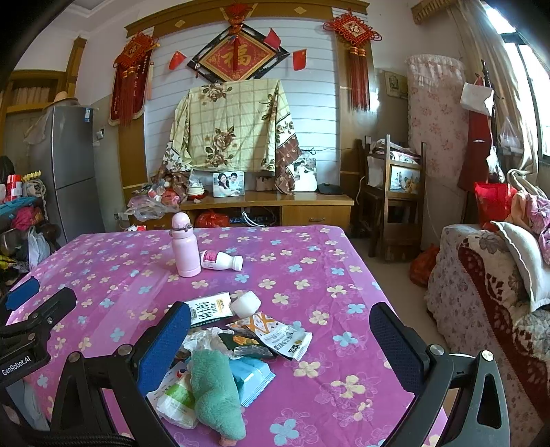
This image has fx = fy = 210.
Of the spot at [144, 158] and the spot at [347, 263], the one sitting further away is the spot at [144, 158].
Of the spot at [232, 278] and the spot at [168, 84], the one sitting further away is the spot at [168, 84].
Of the spot at [143, 146] and the spot at [191, 373], the one sitting further away is the spot at [143, 146].
